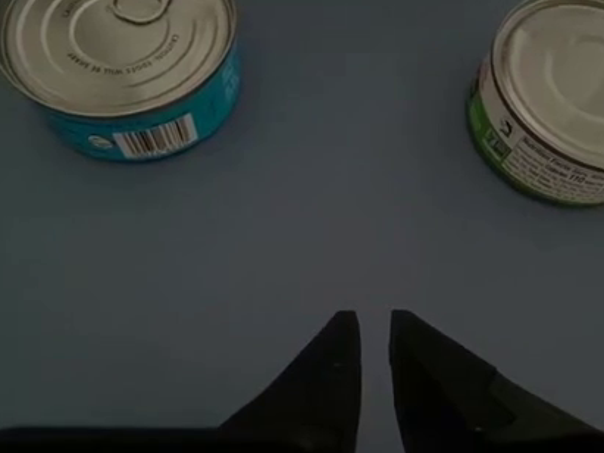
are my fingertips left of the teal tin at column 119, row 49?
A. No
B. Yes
A

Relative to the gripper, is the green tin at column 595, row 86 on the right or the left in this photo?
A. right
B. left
A

